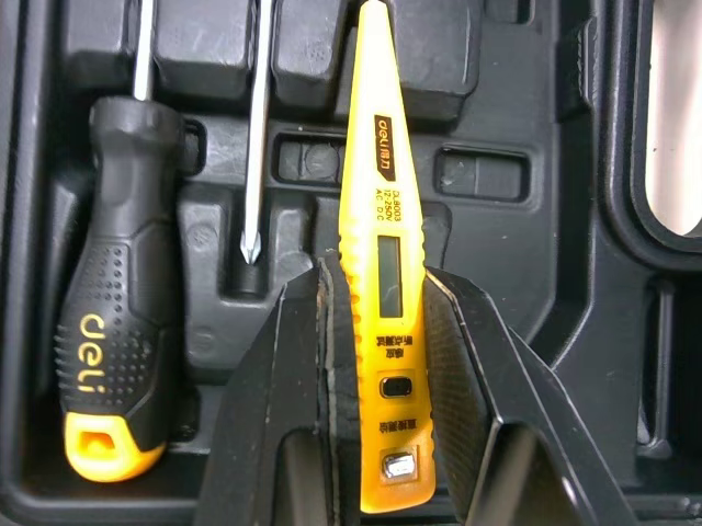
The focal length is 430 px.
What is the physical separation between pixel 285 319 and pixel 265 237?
1.51 inches

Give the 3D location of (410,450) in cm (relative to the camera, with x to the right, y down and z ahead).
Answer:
(1.2, 3.8, 8.6)

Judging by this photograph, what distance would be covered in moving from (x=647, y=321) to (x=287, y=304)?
0.344 feet

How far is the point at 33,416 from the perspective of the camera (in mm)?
94

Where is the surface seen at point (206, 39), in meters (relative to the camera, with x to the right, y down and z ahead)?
(-0.033, -0.051, 0.097)

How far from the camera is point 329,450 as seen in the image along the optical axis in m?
0.058

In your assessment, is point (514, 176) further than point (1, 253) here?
Yes

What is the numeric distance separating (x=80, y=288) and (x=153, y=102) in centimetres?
4.5

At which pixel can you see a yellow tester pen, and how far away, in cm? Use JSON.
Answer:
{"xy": [383, 252], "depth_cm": 9.0}

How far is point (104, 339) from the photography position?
0.300 feet

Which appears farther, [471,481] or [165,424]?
[165,424]

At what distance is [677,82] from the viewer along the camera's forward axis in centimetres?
13.5

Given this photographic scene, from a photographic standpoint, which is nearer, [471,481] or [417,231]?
[471,481]

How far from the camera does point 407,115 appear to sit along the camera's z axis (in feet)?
0.364

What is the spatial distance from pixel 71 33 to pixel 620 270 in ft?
0.475

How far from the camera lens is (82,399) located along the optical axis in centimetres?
9.1

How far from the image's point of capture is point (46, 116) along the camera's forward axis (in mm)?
94

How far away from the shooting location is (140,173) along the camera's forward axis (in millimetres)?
97
